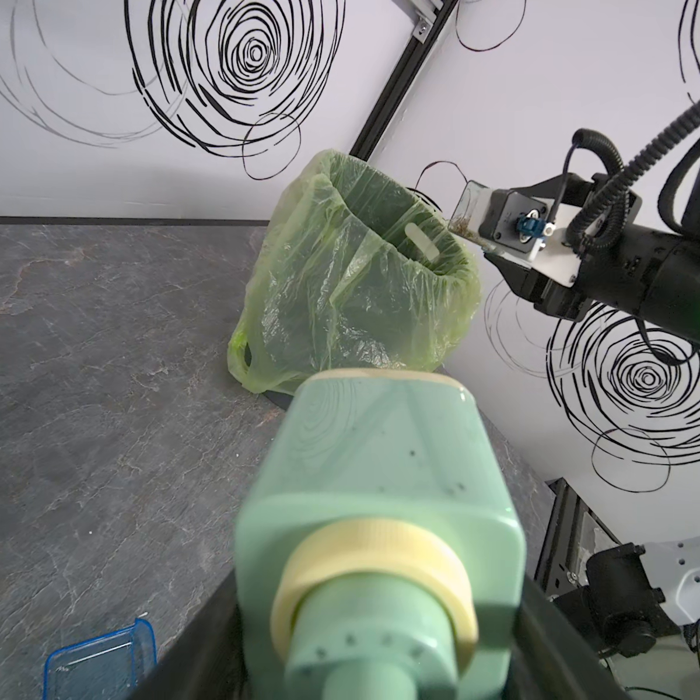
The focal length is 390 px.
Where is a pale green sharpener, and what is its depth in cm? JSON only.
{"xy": [412, 445], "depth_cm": 8.6}
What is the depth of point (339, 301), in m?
0.337
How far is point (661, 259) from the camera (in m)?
0.258
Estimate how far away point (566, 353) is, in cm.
71.8
